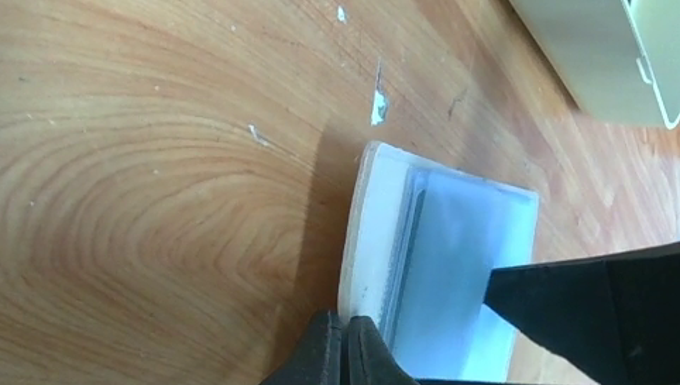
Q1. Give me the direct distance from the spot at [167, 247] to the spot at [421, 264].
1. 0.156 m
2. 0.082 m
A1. 2. 0.082 m

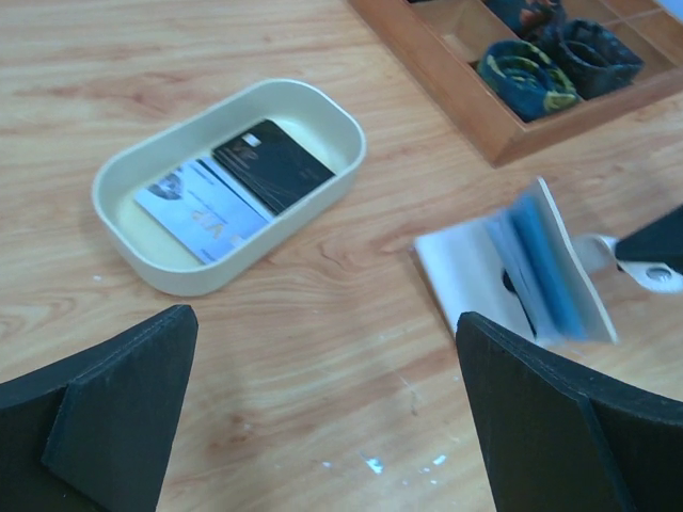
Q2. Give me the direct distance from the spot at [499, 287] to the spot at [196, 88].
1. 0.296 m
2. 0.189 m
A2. 1. 0.296 m

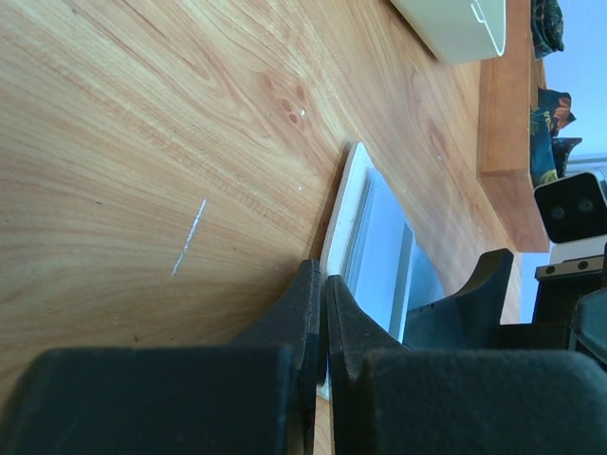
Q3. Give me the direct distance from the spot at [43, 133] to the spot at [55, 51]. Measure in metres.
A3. 0.017 m

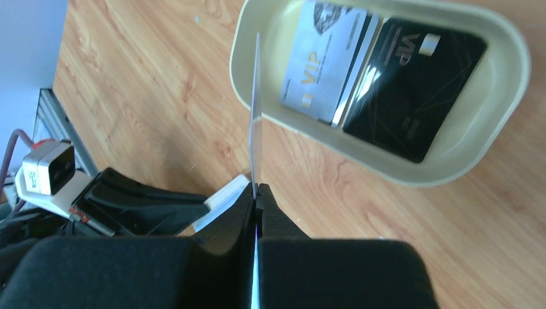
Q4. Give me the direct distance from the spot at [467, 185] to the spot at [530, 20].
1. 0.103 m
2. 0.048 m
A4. 1. 0.103 m

